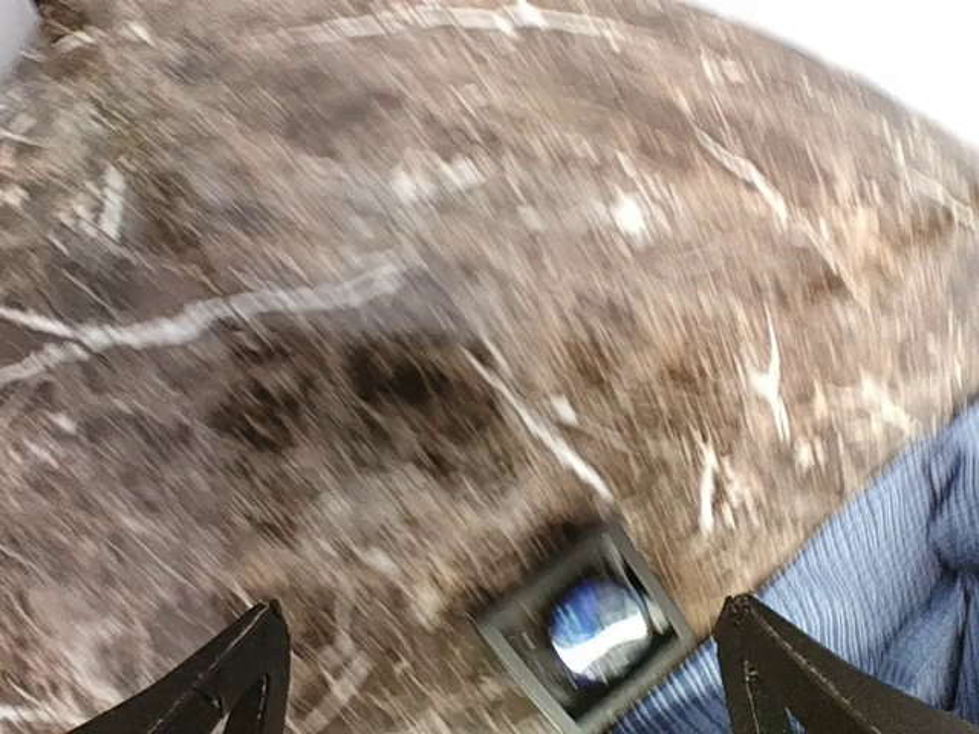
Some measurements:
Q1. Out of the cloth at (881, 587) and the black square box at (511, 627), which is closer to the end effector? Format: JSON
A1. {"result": "black square box"}

